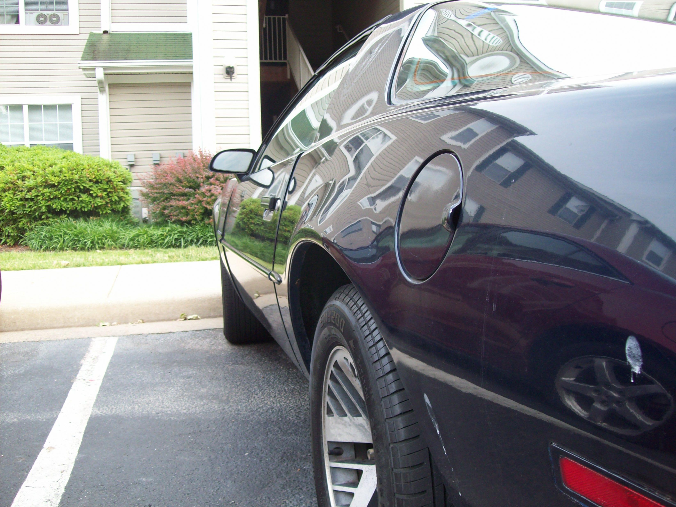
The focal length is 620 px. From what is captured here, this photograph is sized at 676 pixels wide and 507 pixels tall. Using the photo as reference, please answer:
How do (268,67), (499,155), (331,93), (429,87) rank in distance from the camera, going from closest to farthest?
(499,155) < (429,87) < (331,93) < (268,67)

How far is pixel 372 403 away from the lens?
57.1 inches

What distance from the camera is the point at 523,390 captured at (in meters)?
1.01

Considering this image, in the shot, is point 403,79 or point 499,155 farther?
point 403,79

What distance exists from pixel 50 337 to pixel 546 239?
15.1 ft

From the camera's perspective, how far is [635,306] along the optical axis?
856 mm

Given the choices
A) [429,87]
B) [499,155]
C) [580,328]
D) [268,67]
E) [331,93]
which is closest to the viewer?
[580,328]

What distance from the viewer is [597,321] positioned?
898 millimetres

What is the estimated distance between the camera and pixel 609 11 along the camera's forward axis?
86.1 inches

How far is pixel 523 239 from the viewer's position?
1046 mm

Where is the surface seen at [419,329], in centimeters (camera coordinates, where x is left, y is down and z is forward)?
(-17, 16, 129)

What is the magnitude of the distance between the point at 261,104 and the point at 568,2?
13190 millimetres

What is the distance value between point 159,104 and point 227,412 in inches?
408

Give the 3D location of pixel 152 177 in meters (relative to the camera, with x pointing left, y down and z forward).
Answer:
(2.97, -1.21, 9.84)

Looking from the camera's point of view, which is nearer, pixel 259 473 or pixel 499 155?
pixel 499 155

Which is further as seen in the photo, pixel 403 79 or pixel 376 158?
pixel 403 79

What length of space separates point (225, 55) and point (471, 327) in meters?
9.88

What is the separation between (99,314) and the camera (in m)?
5.18

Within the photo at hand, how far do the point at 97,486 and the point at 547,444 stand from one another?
2127 mm

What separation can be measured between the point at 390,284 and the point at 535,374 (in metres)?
0.47

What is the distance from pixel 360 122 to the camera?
6.70 ft

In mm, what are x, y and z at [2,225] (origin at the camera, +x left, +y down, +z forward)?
(5083, -422, 9312)

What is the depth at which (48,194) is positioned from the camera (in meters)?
9.32
